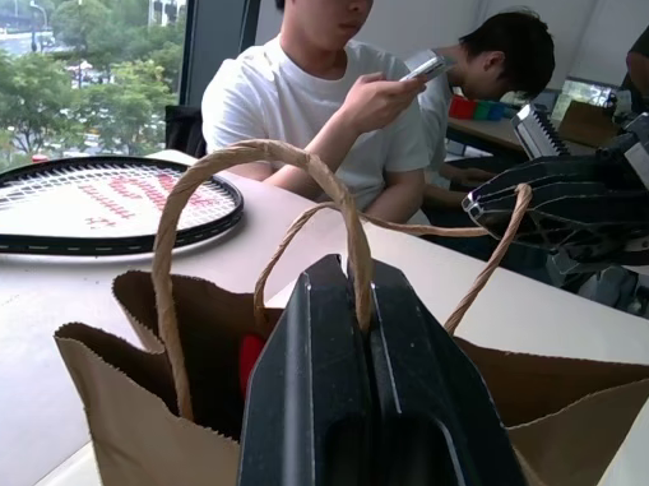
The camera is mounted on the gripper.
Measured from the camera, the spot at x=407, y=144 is 105.1 cm away.
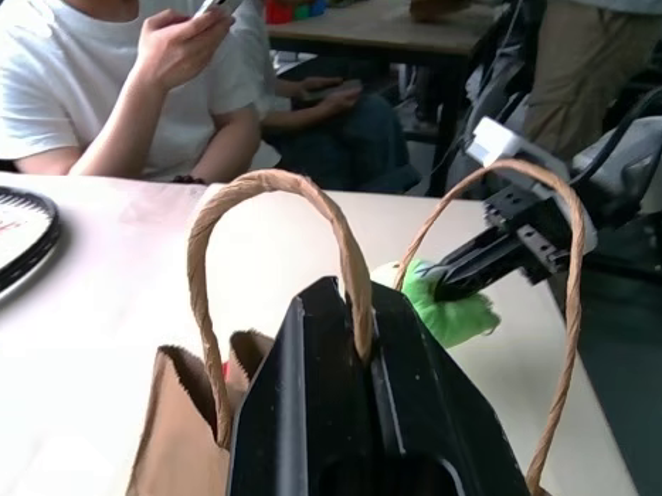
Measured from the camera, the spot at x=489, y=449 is 6.5 cm away.
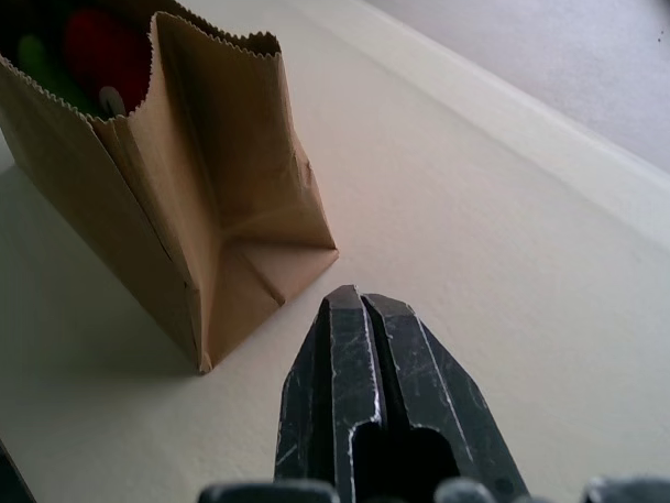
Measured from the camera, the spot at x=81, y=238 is 22.6 cm away.
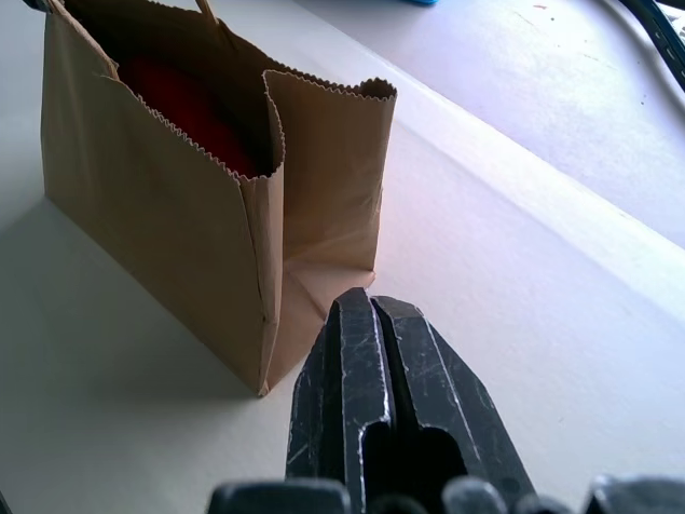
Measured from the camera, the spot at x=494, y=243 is 26.9 cm away.
